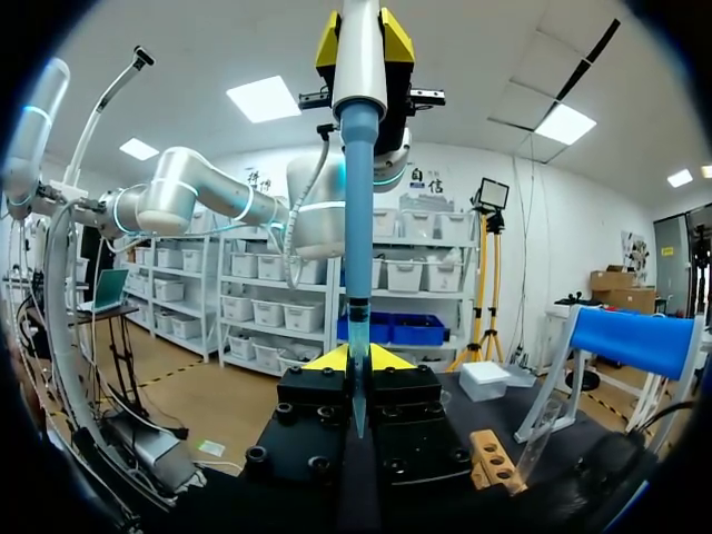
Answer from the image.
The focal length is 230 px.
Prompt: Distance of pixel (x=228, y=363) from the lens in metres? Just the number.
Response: 2.05

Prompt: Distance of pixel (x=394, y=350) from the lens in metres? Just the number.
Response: 2.11

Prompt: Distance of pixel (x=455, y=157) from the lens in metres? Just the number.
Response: 2.39

